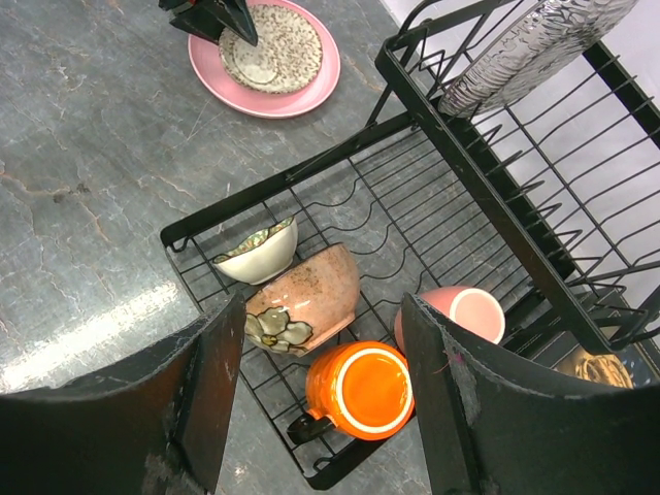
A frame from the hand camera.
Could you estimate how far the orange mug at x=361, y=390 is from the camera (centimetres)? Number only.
34.8
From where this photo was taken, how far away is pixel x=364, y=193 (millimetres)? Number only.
522
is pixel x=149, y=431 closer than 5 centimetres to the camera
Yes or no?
No
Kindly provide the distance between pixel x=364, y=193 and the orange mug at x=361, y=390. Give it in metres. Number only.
0.261
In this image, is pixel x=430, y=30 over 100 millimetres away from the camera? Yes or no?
Yes
